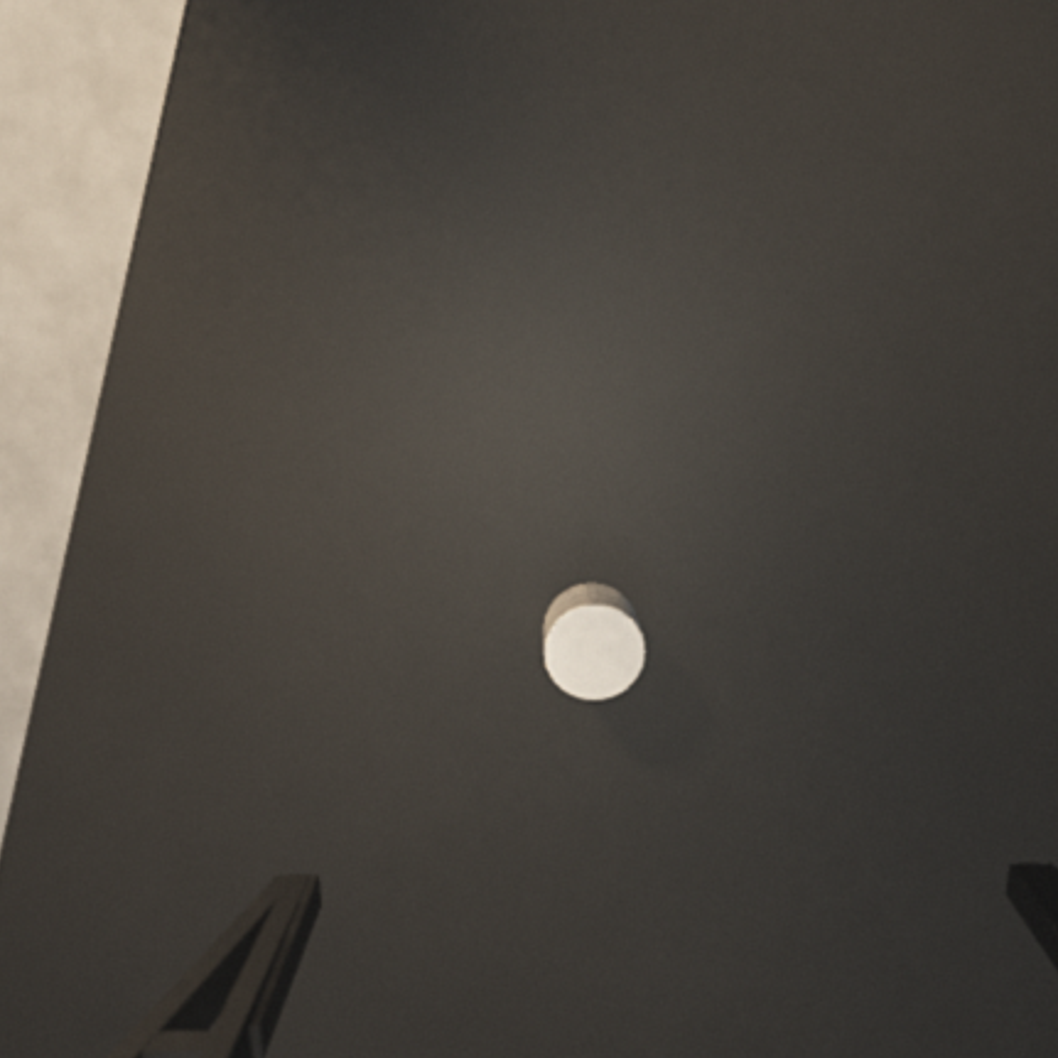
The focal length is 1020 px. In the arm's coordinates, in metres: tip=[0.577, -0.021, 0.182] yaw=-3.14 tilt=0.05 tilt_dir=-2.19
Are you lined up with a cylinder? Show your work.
Cylinder: at (592, 641)
Spot straight below the gripper: (587, 526)
Error right in the image ≈ 0.000 m
Error up in the image ≈ -0.029 m
Image right, in the arm's axes = (cos(yaw), sin(yaw)) = (cos(-3.14), sin(-3.14)) = (-1.000, -0.002)
Image up, in the arm's axes = (-sin(yaw), cos(yaw)) = (0.002, -1.000)
Move = error right × image right + error up × image up = 0.000 × (-1.000, -0.002) + (-0.029) × (0.002, -1.000) = (0.000, 0.029) m
Target = tip + move = (0.577, -0.021) + (0.000, 0.029) = (0.577, 0.008) m
Distance to move = √(0.000² + 0.029²) = 0.029 m
Lined up (within 0.02 m)? 0.029 ≥ 0.02, so no
